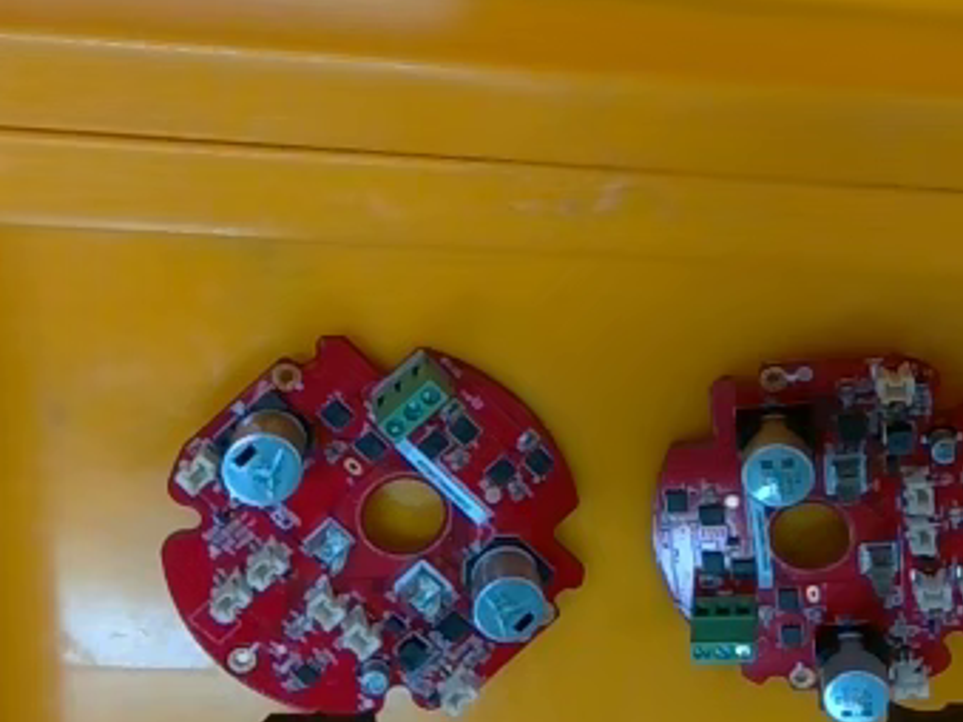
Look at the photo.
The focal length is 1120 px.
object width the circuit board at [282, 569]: 4 inches
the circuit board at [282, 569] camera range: 10 inches
